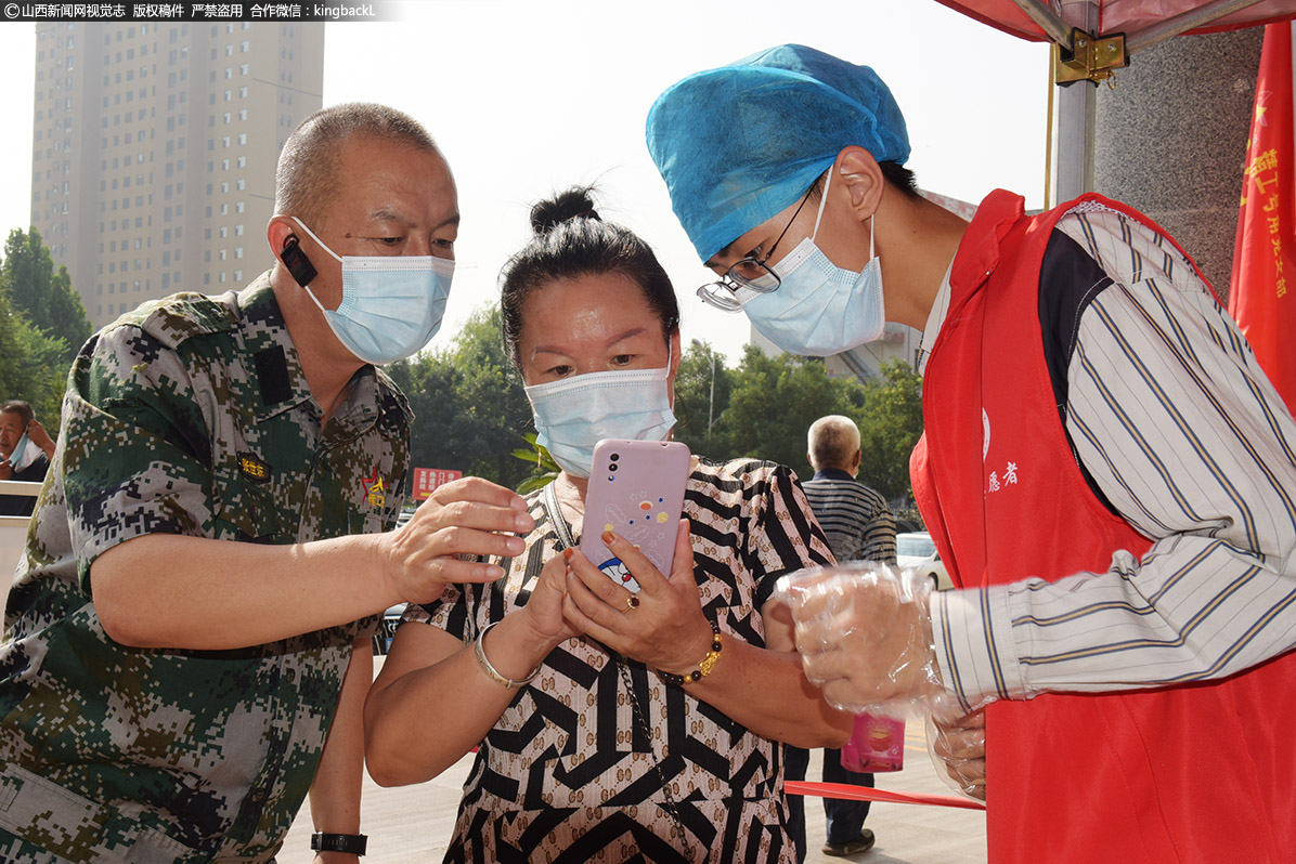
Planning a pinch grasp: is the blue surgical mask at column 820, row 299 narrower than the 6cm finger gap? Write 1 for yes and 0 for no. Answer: 0
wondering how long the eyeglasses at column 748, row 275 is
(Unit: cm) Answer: 17
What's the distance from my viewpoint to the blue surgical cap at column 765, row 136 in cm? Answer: 151
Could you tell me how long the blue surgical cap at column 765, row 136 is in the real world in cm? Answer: 24
